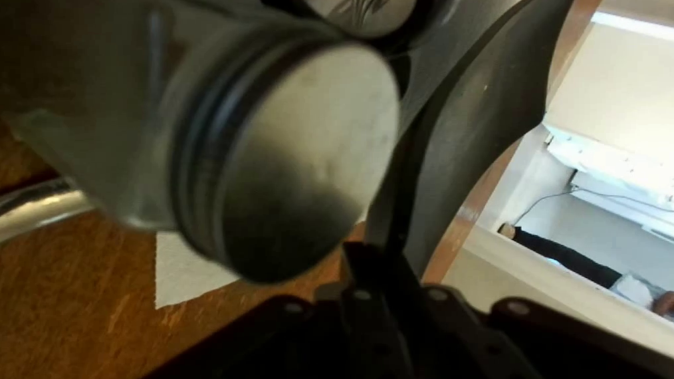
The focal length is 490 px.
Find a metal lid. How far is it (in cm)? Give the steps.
Position in the image: (286, 171)
Endpoints: (238, 273), (340, 44)
Size in the image = √((340 − 238)² + (273 − 44)²) = 251 px
Physical size ≈ 3.9 cm
Depth = focal length × physical size / size in the image = 490 × 3.9 / 251 = 7.6 cm
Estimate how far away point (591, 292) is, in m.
1.515
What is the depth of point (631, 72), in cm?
209.3
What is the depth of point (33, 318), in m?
0.181
